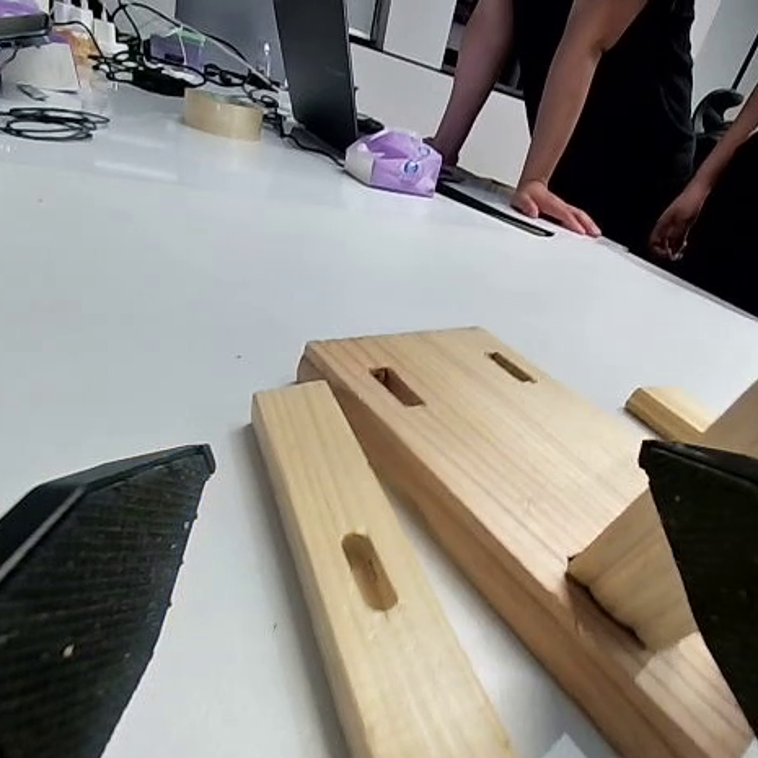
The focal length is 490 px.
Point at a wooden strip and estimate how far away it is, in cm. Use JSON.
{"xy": [418, 718], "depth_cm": 12.1}
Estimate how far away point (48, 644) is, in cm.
5.6
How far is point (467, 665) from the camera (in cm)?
13.6
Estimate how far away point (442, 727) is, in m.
0.121
